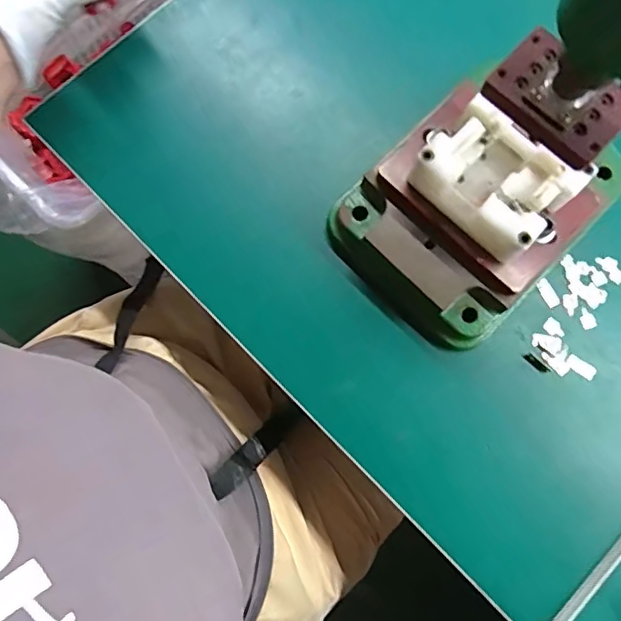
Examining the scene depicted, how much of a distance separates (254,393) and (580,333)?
320mm

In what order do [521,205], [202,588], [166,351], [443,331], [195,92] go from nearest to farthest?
[202,588], [521,205], [443,331], [195,92], [166,351]

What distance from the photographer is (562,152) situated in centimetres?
28.4

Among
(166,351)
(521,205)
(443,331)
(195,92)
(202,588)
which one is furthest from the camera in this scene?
(166,351)

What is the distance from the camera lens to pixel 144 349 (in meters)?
0.503

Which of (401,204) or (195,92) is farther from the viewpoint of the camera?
(195,92)

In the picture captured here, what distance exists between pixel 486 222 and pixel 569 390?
0.167 metres

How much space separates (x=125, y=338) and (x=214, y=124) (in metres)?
0.215

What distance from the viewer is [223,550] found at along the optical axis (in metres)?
0.294

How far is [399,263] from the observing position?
16.01 inches

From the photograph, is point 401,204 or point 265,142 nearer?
point 401,204

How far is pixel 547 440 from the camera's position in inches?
16.29

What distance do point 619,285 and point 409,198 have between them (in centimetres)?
20.2

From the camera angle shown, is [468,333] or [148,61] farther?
[148,61]

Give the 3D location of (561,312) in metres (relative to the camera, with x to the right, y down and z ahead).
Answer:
(0.210, 0.001, 0.437)

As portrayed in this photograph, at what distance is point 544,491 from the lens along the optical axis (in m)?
0.404

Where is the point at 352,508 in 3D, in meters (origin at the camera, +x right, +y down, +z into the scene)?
(0.044, 0.208, 0.549)

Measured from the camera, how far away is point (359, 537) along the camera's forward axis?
0.543m

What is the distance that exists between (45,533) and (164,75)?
391 millimetres

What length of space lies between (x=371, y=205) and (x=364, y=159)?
77mm

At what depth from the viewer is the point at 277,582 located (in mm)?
468

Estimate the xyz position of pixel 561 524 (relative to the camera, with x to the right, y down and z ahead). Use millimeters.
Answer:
(192, 164, 399)

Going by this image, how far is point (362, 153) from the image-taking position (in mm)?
473
